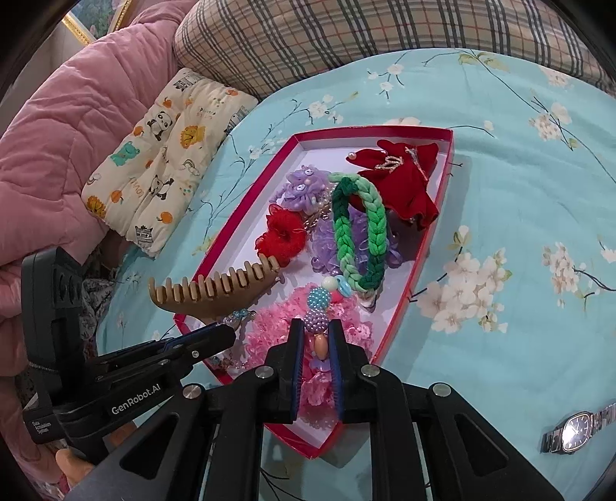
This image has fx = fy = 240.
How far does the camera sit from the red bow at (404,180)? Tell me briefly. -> The red bow at (404,180) is at a depth of 5.7 inches.
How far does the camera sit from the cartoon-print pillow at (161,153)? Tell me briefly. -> The cartoon-print pillow at (161,153) is at a depth of 15.6 inches.
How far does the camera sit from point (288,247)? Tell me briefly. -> Point (288,247) is at a depth of 8.0 inches.
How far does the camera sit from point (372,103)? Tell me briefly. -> Point (372,103) is at a depth of 10.1 inches.
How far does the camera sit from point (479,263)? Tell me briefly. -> Point (479,263) is at a depth of 5.5 inches.
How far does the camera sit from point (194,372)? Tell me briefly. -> Point (194,372) is at a depth of 8.2 inches.
